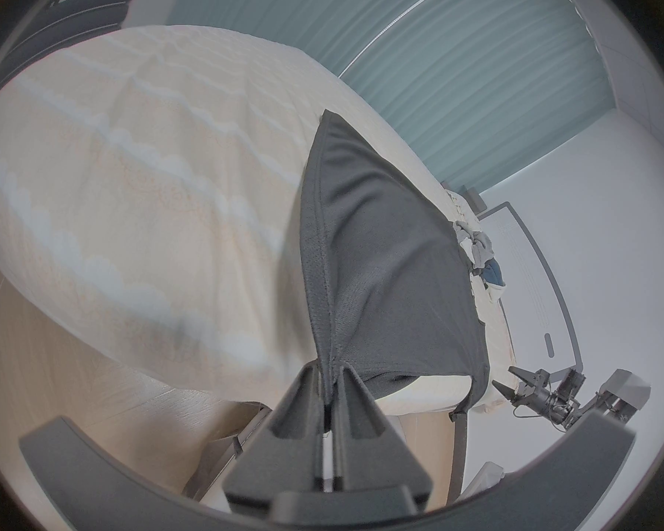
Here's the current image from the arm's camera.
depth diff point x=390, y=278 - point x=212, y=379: 111 mm
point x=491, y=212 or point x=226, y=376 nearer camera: point x=226, y=376
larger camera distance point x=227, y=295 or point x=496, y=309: point x=496, y=309
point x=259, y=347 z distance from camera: 99 mm
